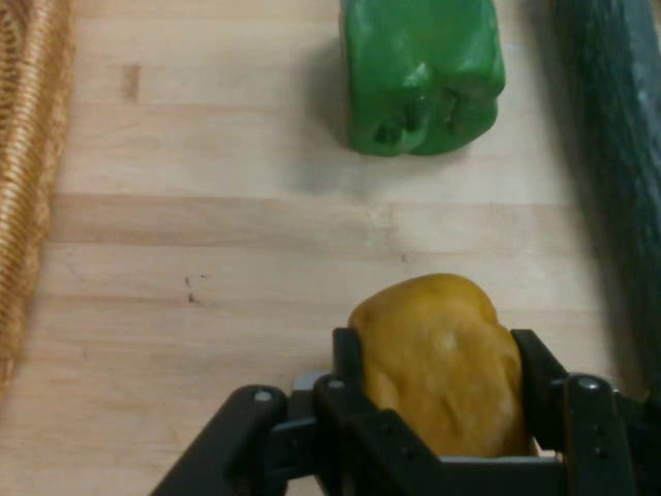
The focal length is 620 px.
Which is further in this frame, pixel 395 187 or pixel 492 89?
pixel 395 187

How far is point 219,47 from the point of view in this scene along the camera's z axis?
0.321m

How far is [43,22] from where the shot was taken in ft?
0.874

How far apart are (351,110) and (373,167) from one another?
4.6 centimetres

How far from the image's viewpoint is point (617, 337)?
0.264 metres

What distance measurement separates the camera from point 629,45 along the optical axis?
0.851ft

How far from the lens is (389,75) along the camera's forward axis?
23.5 cm

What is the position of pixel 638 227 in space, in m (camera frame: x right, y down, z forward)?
(0.123, -0.008, 0.253)

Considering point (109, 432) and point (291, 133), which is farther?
point (291, 133)

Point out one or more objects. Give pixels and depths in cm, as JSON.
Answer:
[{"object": "yellow bell pepper", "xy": [444, 362], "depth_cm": 15.8}]

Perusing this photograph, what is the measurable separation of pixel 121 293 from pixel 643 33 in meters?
0.250

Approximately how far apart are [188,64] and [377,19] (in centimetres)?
11.8

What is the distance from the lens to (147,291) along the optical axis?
0.922ft

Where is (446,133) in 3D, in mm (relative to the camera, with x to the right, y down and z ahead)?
(50, -49, 272)

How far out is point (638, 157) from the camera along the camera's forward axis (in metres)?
0.253

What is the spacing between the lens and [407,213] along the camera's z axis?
285 mm

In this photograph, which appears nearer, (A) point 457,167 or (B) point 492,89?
(B) point 492,89

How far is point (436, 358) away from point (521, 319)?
0.121m
